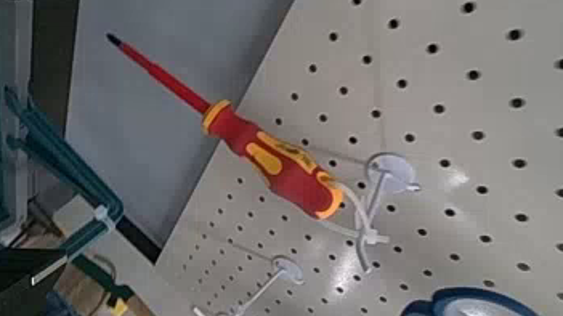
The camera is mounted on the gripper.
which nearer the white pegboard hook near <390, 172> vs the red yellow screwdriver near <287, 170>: the red yellow screwdriver
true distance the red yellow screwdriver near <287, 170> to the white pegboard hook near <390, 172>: 10.7 cm
